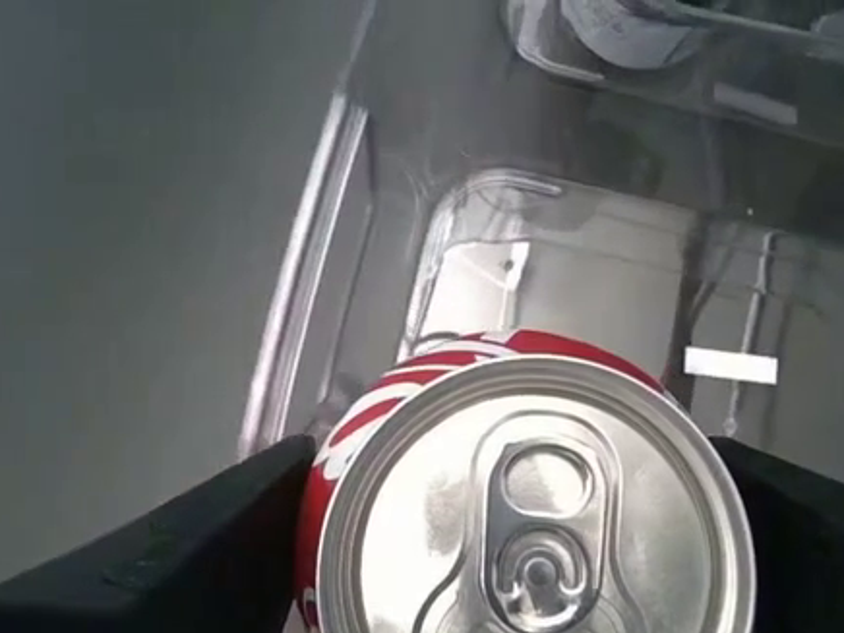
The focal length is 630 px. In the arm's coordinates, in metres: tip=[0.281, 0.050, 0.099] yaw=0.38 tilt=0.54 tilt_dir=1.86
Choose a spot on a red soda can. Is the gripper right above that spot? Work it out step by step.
Red soda can: pixel (529, 533)
Where the gripper would land: (522, 464)
Gap right in the image ~ -0.003 m
Gap up in the image ~ -0.008 m
Image right, in the arm's axes = (cos(yaw), sin(yaw)) = (cos(0.38), sin(0.38)) = (0.929, 0.371)
Image up, in the arm's axes = (-sin(yaw), cos(yaw)) = (-0.371, 0.929)
Move = gap right * image right + gap up * image up = -0.003 * (0.929, 0.371) + (-0.008) * (-0.371, 0.929) = (0.000, -0.009) m
New position = tip + move = (0.281, 0.050) + (0.000, -0.009) = (0.281, 0.041) m
Length of the move = sqrt(0.000**2 + (-0.009)**2) = 0.009 m
Lined up (within 0.02 m)? 0.009 < 0.02, so yes
